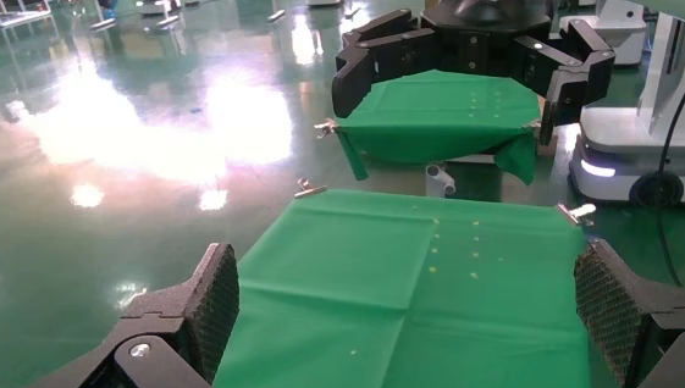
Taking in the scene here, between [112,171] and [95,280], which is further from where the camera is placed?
[112,171]

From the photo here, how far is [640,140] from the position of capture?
6.757ft

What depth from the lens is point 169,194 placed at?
2632mm

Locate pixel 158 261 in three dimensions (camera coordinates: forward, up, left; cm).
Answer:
(214.4, -27.3, 73.0)

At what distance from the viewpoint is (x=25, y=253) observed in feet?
7.354

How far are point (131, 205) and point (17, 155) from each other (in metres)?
1.045

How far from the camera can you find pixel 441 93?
1.676 metres

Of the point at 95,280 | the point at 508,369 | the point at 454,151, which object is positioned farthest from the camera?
the point at 95,280

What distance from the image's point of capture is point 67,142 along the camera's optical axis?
3.271 metres

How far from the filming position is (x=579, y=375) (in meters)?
0.676

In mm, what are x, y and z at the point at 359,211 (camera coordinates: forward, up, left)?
(1075, -37, -36)

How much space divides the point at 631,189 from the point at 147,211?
213.5 cm

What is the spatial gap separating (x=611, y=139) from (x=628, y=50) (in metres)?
2.095

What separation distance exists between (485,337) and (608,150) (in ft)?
5.365

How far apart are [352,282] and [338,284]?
23 mm

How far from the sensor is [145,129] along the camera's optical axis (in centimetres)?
338.3

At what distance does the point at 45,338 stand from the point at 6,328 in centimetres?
16.9

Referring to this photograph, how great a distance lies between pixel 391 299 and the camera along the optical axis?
837 mm

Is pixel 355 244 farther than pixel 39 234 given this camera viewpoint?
No

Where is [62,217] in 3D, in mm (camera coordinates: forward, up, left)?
(2484, -112, 1270)

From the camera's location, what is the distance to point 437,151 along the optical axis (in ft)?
4.949

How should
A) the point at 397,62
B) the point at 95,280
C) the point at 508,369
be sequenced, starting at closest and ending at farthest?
the point at 397,62 < the point at 508,369 < the point at 95,280
